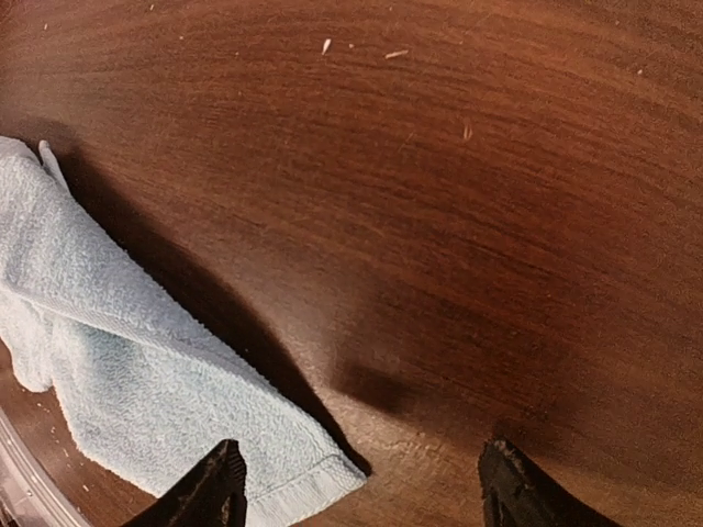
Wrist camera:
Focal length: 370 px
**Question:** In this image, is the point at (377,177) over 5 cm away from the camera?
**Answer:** yes

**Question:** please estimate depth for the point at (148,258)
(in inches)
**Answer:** 5.5 in

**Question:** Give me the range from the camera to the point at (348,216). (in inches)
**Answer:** 4.2 in

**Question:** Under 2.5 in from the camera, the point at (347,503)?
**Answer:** no

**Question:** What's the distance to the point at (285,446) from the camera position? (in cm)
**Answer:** 12.1 cm

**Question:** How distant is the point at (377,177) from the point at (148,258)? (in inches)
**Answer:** 4.0 in

